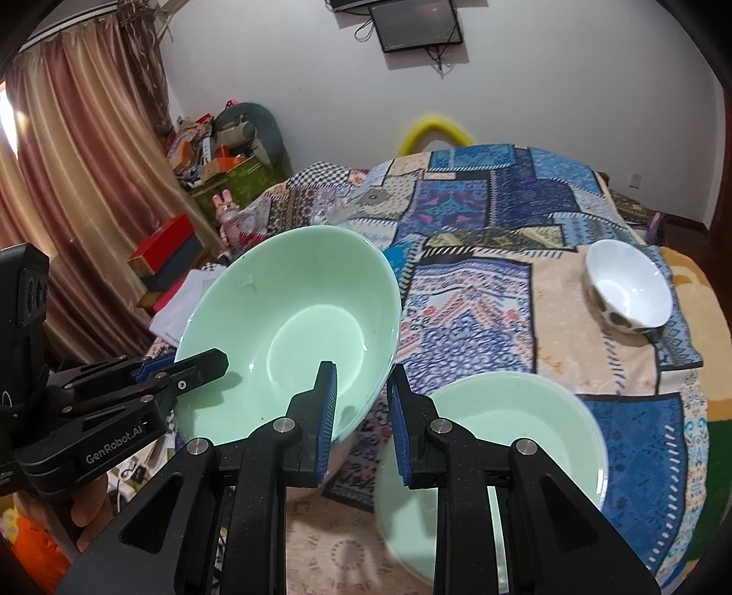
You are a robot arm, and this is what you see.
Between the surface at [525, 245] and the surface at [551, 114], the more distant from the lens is the surface at [551, 114].
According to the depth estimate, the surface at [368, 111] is 1279 mm from the camera.
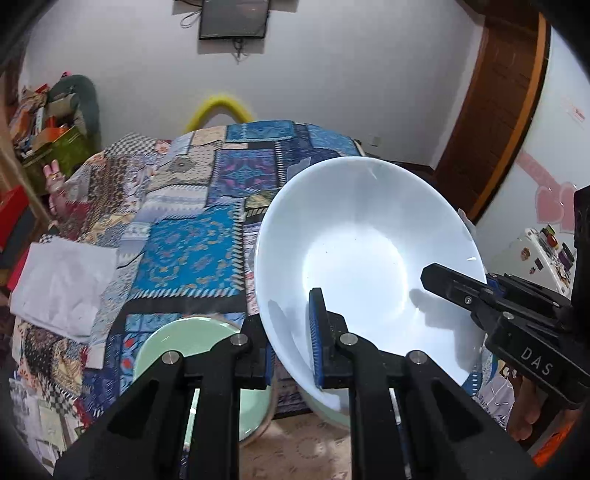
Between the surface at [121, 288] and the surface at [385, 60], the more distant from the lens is the surface at [385, 60].
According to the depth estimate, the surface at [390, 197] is 146 mm from the camera.
